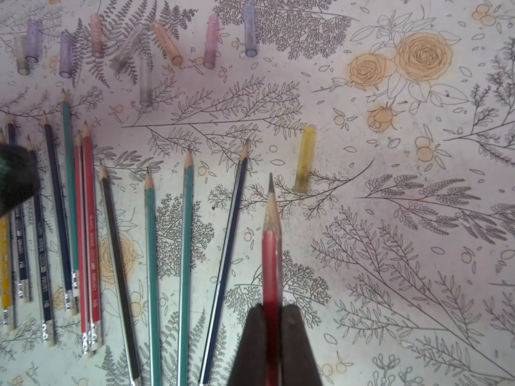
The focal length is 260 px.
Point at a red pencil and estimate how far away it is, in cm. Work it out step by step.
Pixel: (95, 331)
Edge pixels: (85, 122), (96, 349)
Size in the image = sqrt((96 - 85)**2 + (349 - 122)**2) = 227 px
True size ~ 18.4 cm
Depth = focal length * true size / size in the image = 260 * 18.4 / 227 = 21.1 cm
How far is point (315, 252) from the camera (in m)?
0.190
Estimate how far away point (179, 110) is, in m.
0.237
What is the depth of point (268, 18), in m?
0.239
